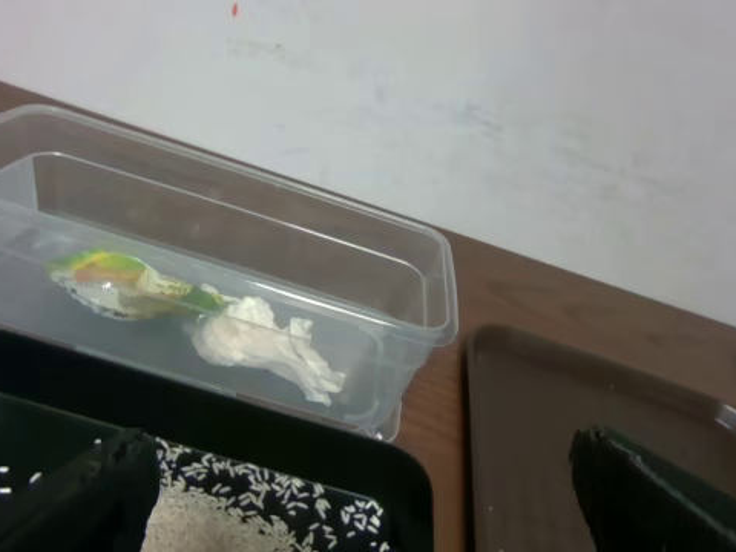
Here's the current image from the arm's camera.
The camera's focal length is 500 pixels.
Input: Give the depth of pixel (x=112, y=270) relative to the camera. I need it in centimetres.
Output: It's about 27.9 cm away.
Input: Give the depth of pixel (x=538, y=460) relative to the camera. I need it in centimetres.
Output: It's about 35.9 cm away.
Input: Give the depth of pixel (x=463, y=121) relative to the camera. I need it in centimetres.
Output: It's about 57.2 cm away.
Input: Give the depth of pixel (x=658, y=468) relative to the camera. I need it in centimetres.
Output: It's about 7.3 cm away.
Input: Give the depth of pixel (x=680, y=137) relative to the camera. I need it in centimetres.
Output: It's about 56.4 cm away.
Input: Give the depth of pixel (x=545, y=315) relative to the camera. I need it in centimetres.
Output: It's about 54.4 cm away.
